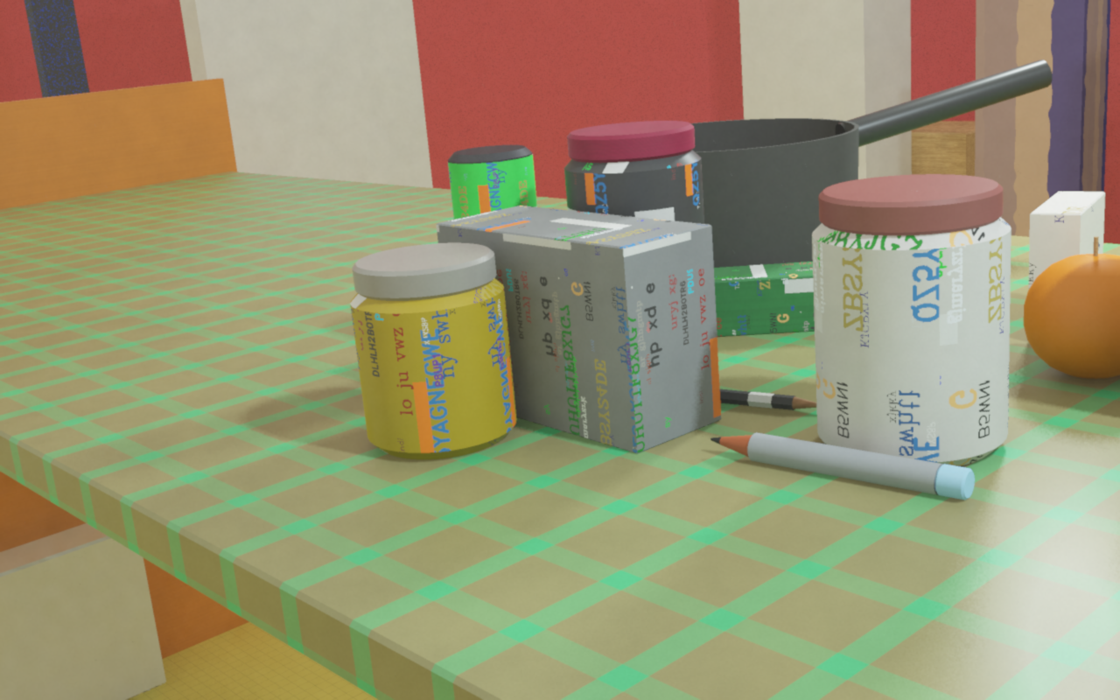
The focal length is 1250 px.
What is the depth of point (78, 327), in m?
1.000
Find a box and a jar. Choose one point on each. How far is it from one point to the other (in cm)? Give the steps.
Box: pixel (605, 320), depth ~ 61.3 cm
Jar: pixel (433, 350), depth ~ 61.5 cm
Difference in the image plane ~ 8.6 cm
Depth difference = 61.5 - 61.3 = 0.2 cm
Straight-line distance = sqrt(difference in the image plane**2 + depth difference**2) = sqrt(8.6**2 + 0.2**2) = 8.6 cm
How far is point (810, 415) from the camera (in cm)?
65.4
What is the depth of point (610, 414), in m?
0.627
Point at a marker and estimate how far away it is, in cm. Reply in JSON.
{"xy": [855, 464], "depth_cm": 55.7}
